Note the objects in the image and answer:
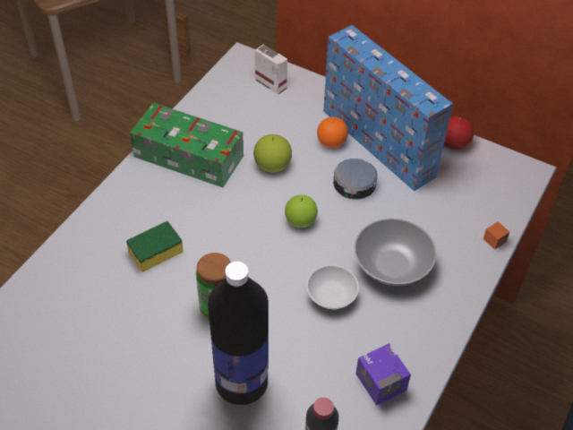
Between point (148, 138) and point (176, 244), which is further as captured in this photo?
point (148, 138)

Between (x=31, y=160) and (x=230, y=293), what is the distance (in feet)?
5.743

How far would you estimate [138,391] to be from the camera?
140.4cm

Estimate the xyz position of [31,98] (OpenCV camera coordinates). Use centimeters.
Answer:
(-87.2, -39.7, 293.7)

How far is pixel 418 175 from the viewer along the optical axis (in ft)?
5.438

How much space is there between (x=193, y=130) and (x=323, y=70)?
60.4 cm

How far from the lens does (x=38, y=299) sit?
1515 mm

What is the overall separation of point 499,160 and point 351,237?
1.221ft

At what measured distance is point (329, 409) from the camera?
1.272 metres

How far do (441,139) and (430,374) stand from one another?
45.5 centimetres

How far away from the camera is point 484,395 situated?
88.61 inches

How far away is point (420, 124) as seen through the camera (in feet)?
5.141

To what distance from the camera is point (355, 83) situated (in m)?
1.677

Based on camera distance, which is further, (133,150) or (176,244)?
(133,150)

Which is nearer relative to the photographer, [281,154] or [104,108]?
[281,154]

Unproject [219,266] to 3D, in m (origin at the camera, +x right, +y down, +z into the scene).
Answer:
(-0.110, 0.085, 1.415)

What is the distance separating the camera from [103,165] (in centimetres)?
274.7

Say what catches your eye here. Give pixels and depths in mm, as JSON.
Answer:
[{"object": "bowl", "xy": [332, 287], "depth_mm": 1538}, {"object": "can", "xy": [354, 178], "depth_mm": 1664}]
